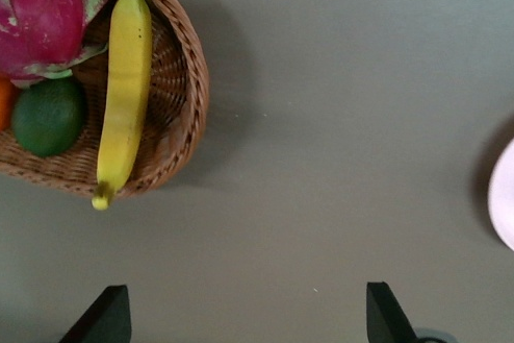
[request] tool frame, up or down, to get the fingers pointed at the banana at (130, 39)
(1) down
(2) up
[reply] 2
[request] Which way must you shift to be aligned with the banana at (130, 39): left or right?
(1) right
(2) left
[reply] 2
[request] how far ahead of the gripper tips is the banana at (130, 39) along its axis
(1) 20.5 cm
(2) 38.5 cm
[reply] 1
